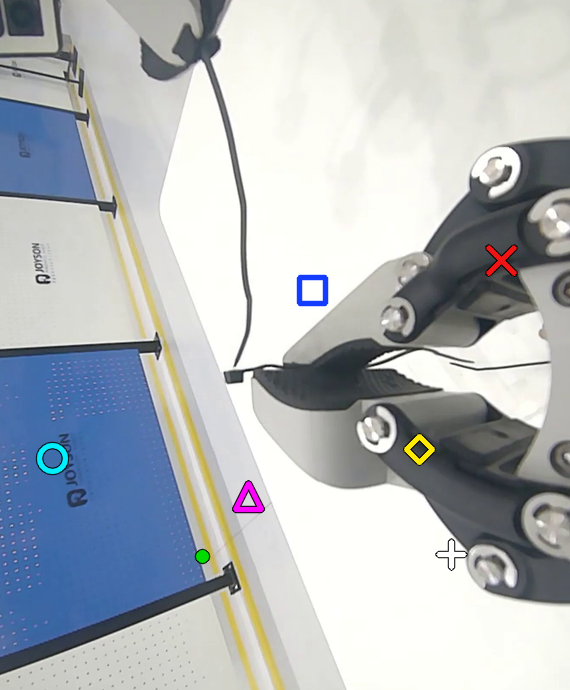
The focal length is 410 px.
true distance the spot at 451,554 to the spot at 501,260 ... 0.277 metres
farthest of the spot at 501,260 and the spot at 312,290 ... the spot at 312,290
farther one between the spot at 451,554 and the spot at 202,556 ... the spot at 202,556
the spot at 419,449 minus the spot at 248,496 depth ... -1.675 metres
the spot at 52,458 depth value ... 1.896 metres
